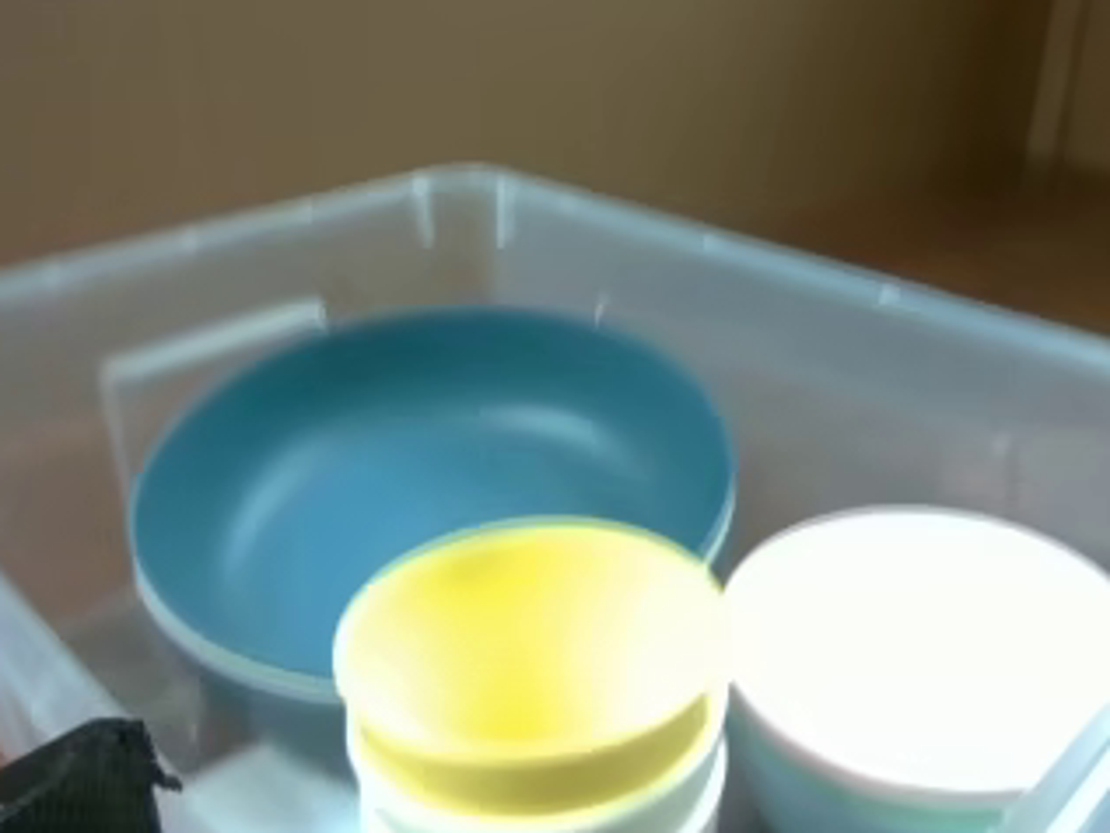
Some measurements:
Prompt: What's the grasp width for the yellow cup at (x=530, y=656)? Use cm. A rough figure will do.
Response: 7

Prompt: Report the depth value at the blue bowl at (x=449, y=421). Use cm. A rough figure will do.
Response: 45

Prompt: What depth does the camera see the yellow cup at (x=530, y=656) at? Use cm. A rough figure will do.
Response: 25

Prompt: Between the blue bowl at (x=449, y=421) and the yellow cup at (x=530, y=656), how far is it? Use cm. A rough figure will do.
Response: 22

